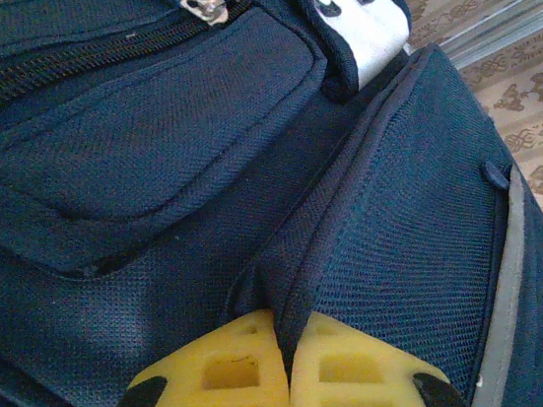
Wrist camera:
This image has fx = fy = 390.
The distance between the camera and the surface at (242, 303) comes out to 101 mm.
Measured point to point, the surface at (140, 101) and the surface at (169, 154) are 18 mm apart.
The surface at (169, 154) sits 105 mm from the camera.
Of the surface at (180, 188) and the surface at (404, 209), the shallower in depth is the surface at (180, 188).
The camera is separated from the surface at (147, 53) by 117 mm.
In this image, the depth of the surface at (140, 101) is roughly 107 mm.
